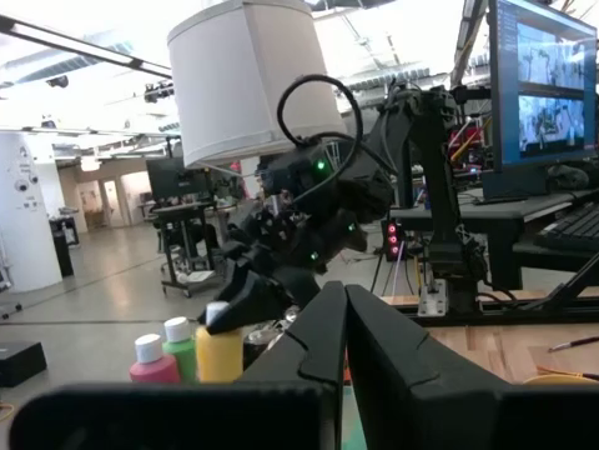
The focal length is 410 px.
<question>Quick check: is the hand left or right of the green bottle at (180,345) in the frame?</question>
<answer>right</answer>
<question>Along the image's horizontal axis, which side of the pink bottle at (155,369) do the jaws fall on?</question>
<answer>right</answer>
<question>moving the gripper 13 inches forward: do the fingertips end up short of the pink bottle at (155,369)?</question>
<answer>nope</answer>
